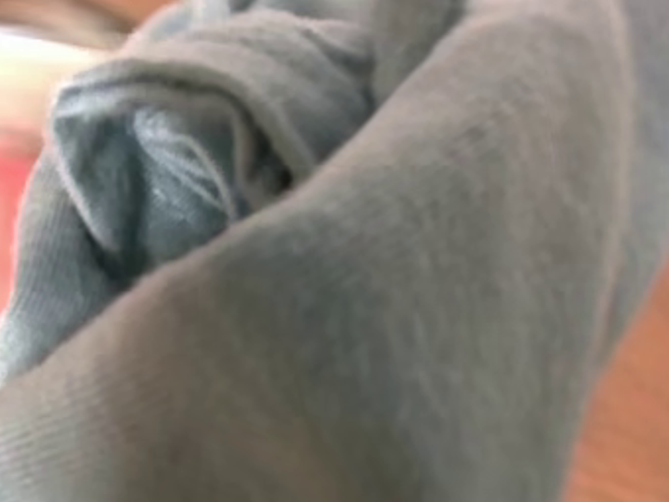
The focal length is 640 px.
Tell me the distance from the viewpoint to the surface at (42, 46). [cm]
34.6 centimetres
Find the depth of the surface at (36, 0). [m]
0.355 metres
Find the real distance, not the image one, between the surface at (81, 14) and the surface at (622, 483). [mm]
375 millimetres
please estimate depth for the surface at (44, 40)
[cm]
34.8 centimetres
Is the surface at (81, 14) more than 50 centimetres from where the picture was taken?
no
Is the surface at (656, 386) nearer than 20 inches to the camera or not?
yes
